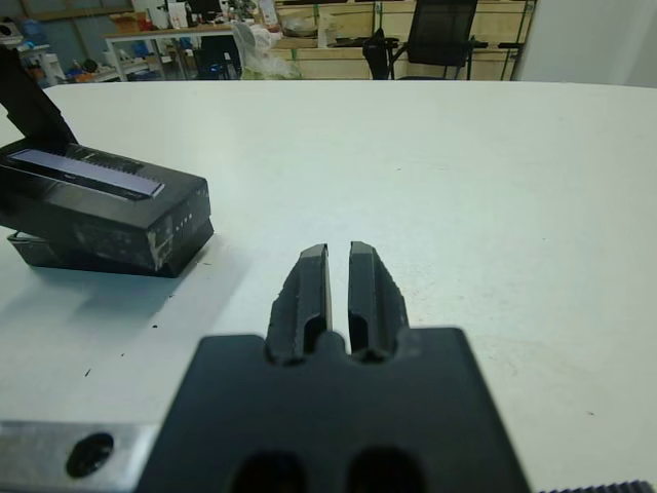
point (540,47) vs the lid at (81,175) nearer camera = The lid at (81,175).
